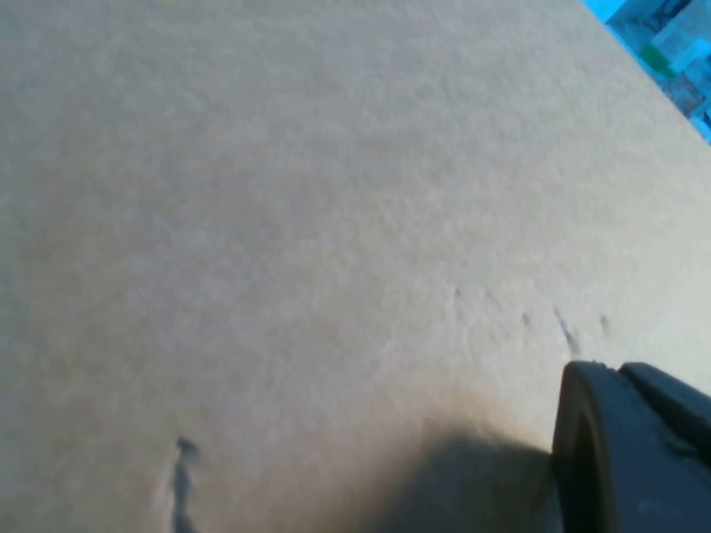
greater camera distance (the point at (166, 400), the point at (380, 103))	the point at (380, 103)
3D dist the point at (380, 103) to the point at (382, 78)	11 mm
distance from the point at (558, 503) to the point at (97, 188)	103 mm
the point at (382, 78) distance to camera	179 mm
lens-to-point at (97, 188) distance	119 mm
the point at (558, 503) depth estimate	129 mm
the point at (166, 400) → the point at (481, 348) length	67 mm
